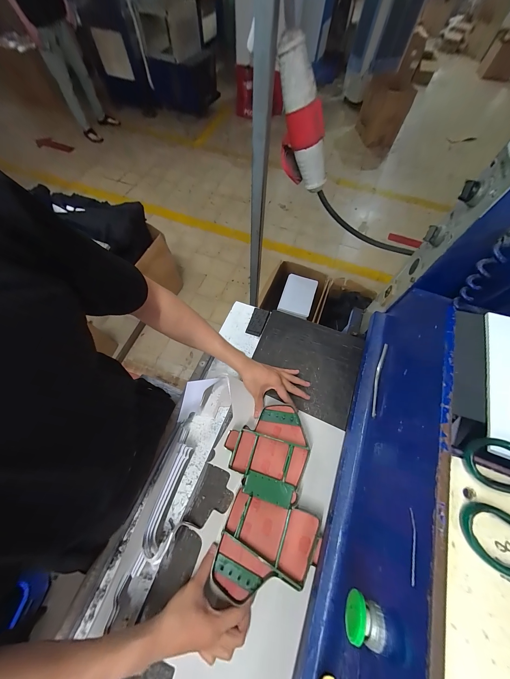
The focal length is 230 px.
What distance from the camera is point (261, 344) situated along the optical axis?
0.628 m

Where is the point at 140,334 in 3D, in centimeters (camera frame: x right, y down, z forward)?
(-80.8, -3.9, 165.2)

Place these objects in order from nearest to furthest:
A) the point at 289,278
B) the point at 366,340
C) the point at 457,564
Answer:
the point at 457,564, the point at 366,340, the point at 289,278

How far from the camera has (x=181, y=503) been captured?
49.2 centimetres

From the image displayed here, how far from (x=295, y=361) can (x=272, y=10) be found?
22.46 inches

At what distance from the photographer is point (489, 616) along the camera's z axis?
0.193m

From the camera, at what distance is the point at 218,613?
366 mm

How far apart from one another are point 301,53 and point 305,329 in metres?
0.509

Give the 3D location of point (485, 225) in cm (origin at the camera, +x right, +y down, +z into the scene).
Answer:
(32.4, -16.0, 33.0)

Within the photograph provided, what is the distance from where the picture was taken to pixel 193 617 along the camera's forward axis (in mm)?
355

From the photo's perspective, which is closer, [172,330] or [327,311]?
[172,330]

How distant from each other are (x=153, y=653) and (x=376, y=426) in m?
0.452

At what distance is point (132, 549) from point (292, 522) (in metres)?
0.320

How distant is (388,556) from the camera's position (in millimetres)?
313

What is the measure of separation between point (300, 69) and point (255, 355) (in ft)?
1.752

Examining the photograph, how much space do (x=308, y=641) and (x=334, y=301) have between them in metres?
1.553

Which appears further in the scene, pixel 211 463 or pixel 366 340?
pixel 366 340

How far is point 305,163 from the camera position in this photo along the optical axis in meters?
0.490

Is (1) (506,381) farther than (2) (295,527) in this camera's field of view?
No

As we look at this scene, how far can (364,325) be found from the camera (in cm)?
69.3

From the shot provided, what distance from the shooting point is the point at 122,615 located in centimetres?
41.0

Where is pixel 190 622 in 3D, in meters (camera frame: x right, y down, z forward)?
(-0.097, 0.424, 0.352)

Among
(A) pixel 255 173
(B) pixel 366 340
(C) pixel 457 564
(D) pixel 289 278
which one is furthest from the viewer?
(D) pixel 289 278
